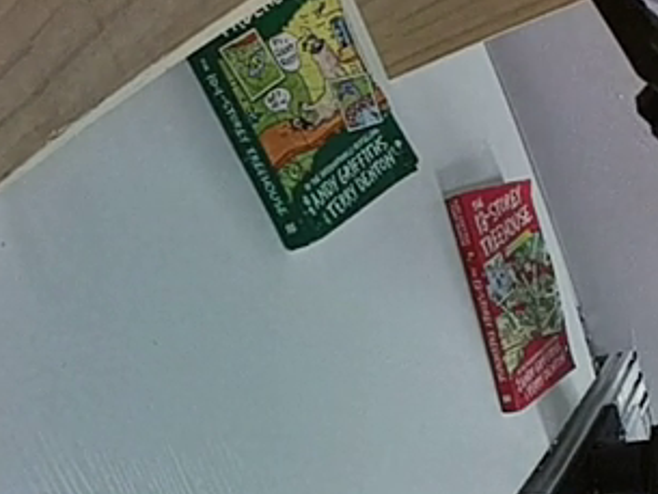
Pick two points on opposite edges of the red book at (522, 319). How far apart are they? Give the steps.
Actual span: about 19.7 cm
Edge pixels: (487, 188), (543, 394)
Apparent span = sqrt((543 - 487)^2 + (394 - 188)^2) = 213 px
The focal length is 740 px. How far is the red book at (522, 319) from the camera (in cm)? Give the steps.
Depth = focal length * actual span / apparent span = 740 * 19.7 / 213 = 68.4 cm
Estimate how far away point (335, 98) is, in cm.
48.3
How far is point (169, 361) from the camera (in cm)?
38.9
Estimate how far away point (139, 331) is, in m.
0.379
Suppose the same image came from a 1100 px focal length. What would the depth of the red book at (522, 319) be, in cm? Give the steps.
Depth = focal length * actual span / apparent span = 1100 * 19.7 / 213 = 101.7 cm
